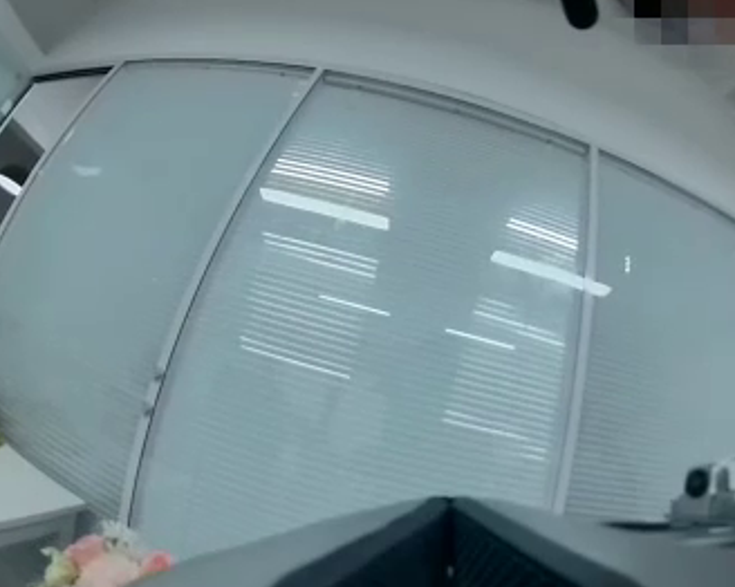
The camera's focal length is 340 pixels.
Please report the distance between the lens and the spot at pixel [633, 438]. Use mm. The spot at pixel [633, 438] sits about 738 millimetres away.
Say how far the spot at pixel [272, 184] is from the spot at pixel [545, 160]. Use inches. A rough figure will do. About 38 inches apart.
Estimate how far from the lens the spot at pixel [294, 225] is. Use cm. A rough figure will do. The depth is 102 centimetres.
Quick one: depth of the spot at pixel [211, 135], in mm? The camera is 1166 millimetres from the spot at pixel [211, 135].
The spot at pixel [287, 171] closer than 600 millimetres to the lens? Nope
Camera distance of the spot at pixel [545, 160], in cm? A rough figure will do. 110 centimetres.
